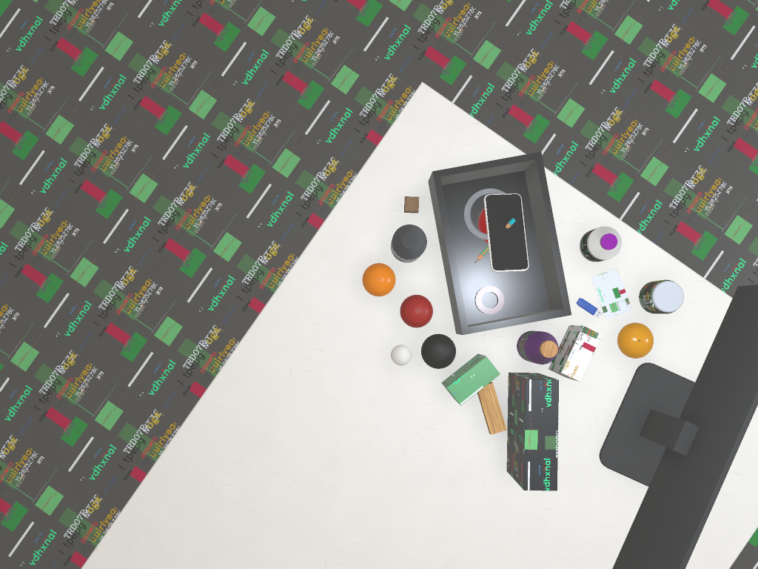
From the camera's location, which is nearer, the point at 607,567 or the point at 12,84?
the point at 607,567

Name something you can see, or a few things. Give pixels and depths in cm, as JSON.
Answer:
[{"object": "bottle", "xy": [408, 243], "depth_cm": 222.8}, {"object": "card", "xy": [611, 293], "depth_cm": 243.2}]

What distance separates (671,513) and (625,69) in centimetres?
142.8

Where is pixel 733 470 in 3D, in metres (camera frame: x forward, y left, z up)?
(2.425, -0.684, -0.360)

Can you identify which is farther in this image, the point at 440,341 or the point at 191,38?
the point at 191,38

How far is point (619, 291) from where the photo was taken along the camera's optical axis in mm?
2432

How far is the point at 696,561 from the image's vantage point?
242.0 centimetres

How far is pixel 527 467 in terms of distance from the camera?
2154mm

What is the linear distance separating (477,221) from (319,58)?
92.5 cm

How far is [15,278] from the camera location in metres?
3.145

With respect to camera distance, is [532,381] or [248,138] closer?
[532,381]

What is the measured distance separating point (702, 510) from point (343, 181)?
1.481 m

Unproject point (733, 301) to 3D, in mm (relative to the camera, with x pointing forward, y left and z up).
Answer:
(2289, -646, -32)

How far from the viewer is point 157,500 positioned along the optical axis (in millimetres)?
2415

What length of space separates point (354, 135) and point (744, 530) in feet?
4.469

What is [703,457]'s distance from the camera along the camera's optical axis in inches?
80.89

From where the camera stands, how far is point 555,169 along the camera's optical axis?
316.3cm

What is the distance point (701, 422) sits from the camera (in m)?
2.152
